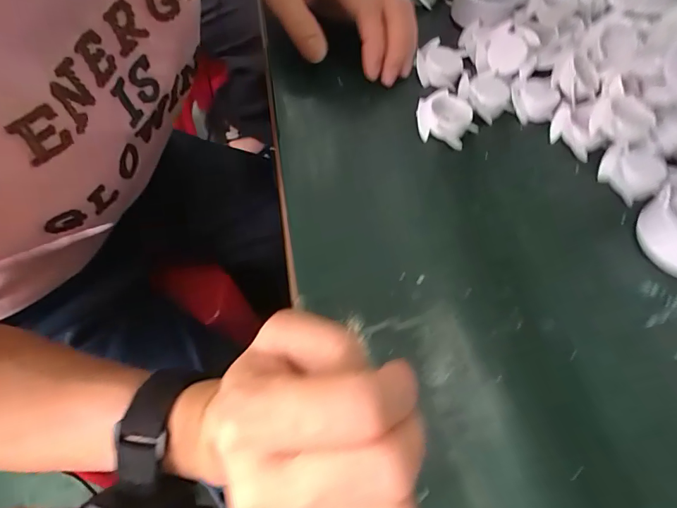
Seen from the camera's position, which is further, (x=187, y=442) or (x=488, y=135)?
(x=488, y=135)

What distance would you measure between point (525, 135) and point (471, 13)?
122mm

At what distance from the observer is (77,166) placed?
21.1cm

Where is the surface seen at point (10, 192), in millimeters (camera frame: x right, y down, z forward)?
(-153, -29, 188)

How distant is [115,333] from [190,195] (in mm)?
220

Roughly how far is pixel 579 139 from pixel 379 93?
0.441 feet

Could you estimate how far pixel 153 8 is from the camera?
229 millimetres

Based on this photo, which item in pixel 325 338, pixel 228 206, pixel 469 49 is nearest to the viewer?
pixel 325 338

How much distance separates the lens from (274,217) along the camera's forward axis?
0.531 meters

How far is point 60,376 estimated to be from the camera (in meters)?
0.207

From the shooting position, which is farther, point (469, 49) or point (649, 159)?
point (469, 49)

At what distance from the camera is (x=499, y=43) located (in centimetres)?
29.0

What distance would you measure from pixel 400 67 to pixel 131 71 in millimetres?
171

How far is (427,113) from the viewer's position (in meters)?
0.261

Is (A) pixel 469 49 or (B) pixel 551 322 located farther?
(A) pixel 469 49

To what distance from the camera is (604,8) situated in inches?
12.69

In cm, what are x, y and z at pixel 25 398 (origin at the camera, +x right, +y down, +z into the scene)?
(-15.6, 7.2, 20.1)

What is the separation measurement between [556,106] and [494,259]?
12.9 centimetres

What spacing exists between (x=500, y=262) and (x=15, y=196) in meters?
0.248

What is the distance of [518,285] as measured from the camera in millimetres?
214

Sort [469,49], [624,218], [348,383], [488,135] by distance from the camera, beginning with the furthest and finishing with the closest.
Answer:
[469,49] → [488,135] → [624,218] → [348,383]

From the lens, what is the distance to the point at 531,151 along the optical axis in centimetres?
27.3

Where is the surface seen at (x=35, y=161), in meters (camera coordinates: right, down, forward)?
(-0.142, -0.043, 0.189)
